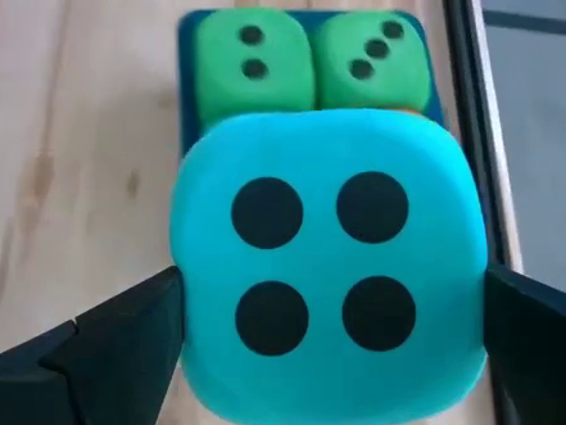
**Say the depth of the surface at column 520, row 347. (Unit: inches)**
3.3

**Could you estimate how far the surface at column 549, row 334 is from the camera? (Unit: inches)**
3.0

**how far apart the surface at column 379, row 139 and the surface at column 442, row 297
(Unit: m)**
0.040

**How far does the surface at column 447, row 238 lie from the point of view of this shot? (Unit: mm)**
97

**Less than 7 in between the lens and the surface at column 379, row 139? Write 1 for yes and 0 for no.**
1

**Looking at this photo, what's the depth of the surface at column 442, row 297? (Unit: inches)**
3.8

